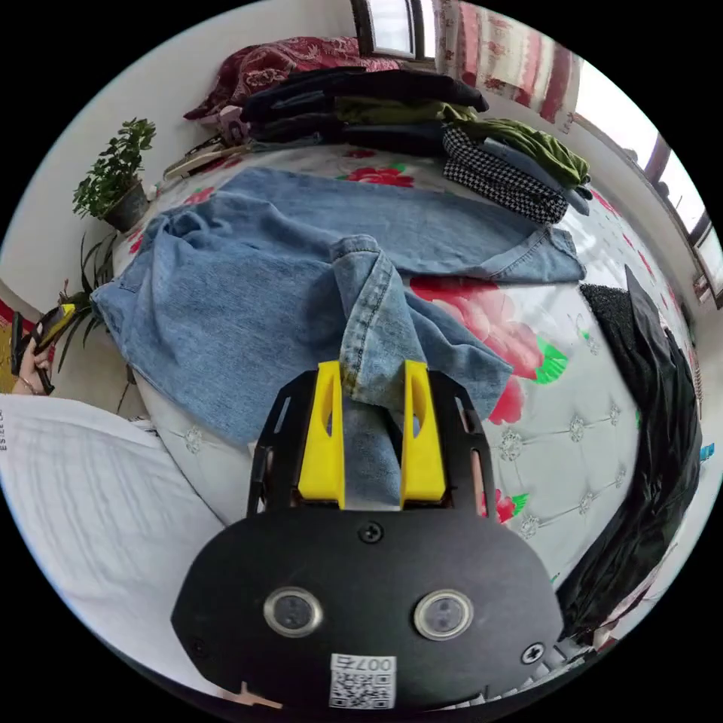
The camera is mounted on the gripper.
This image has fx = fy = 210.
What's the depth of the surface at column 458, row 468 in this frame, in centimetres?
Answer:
6.3
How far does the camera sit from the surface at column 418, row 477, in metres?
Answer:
0.062
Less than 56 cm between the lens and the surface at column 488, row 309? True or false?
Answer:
true
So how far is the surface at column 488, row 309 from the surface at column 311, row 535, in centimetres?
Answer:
27.0
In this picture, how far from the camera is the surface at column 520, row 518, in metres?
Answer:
0.154
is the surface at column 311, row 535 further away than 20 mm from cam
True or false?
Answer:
true
